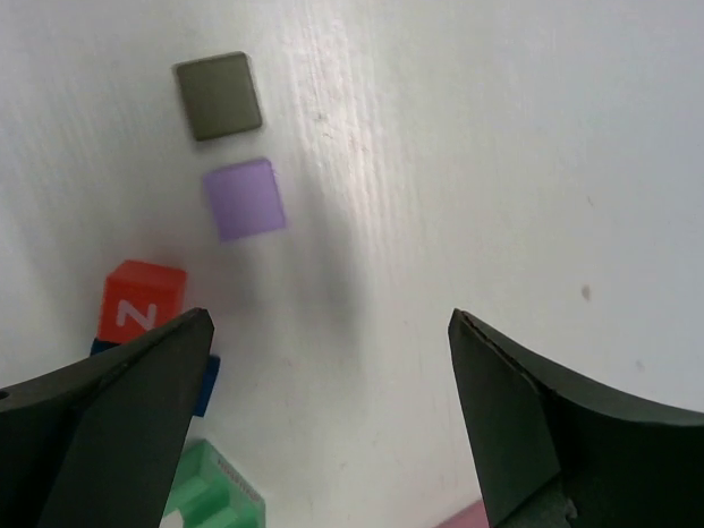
depth reading for the surface at (542, 363) ... 3.9 inches
depth reading for the grey cube seen at (218, 95) ... 6.8 inches
depth reading for the surface at (638, 167) ... 9.9 inches
depth reading for the surface at (537, 132) ... 9.2 inches
depth reading for the surface at (370, 388) ... 10.1 inches
